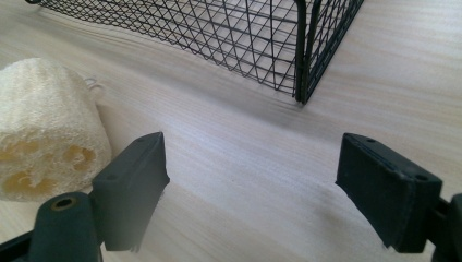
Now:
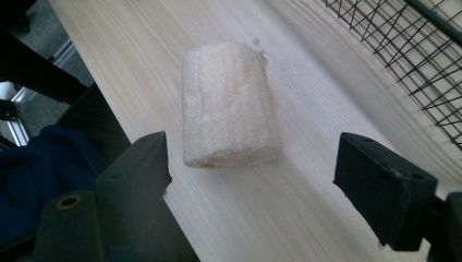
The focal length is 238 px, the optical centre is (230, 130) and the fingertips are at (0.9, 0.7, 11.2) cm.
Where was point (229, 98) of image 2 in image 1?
[15, 94]
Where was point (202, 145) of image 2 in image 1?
out of view
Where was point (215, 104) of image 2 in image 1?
out of view
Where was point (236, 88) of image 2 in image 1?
[28, 87]
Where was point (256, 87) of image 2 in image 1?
[55, 84]
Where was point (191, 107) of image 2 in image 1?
out of view
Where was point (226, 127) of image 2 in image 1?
[2, 114]
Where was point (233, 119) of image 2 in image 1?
[15, 107]
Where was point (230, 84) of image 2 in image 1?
[20, 85]
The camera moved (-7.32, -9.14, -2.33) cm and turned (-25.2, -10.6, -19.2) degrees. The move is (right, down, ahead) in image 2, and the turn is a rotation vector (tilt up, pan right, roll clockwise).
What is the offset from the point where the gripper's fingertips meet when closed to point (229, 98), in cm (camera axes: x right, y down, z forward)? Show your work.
In image 1: (15, 94)
Lens distortion: small
With the camera's turn undone = (15, 94) rotated by (25.2, 10.6, 19.2) degrees = (87, -87)
Disparity in y = -87 − 98 = -185 px
Pixels from centre = -87 − 130 = -217 px
Depth = (focal length × move down − pixels from centre × move ahead) ÷ disparity = (238 × (-9.14) − (-217) × (-2.33)) ÷ (-185) = (-2175.32 − 505.61) ÷ (-185) = -2680.93 ÷ (-185) = 14.5 cm
Right of the camera = (x − centre x) × depth ÷ focal length = (229 − 230) × 14.5 ÷ 238 = -0.1 cm
Down from the camera = (y − centre y) × depth ÷ focal length = (98 − 130) × 14.5 ÷ 238 = -1.9 cm
Offset = (right, down, depth) − fingertips = (-0.1, -1.9, 14.5) − (0.9, 0.7, 11.2) = (-1.0, -2.6, 3.3) cm
Would the fingertips close on that exact spot? no
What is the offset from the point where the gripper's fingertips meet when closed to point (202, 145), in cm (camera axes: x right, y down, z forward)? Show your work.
In image 1: out of view, so can't triangulate
Depth by eye ≈ 13.9 cm
Right of the camera = (x − centre x) × depth ÷ focal length = (202 − 230) × 13.9 ÷ 238 = -1.6 cm
Down from the camera = (y − centre y) × depth ÷ focal length = (145 − 130) × 13.9 ÷ 238 = 0.9 cm
Offset = (right, down, depth) − fingertips = (-1.6, 0.9, 13.9) − (0.9, 0.7, 11.2) = (-2.5, 0.2, 2.7) cm
Would the fingertips close on that exact spot? no
